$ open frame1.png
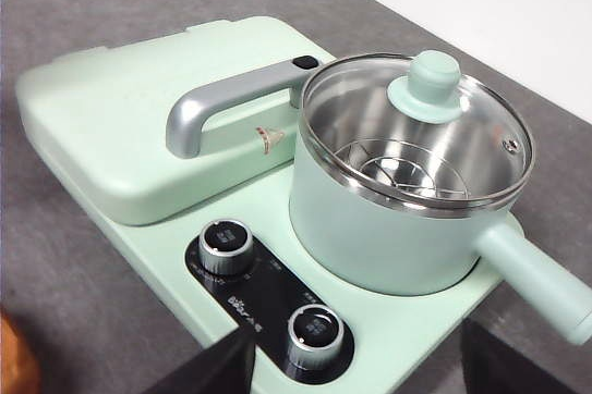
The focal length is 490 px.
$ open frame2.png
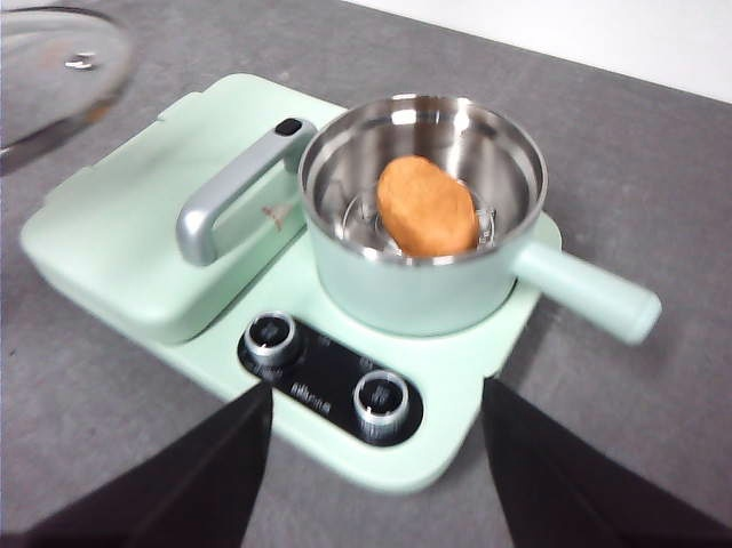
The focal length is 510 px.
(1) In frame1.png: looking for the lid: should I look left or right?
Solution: right
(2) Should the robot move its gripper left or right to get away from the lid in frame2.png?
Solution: right
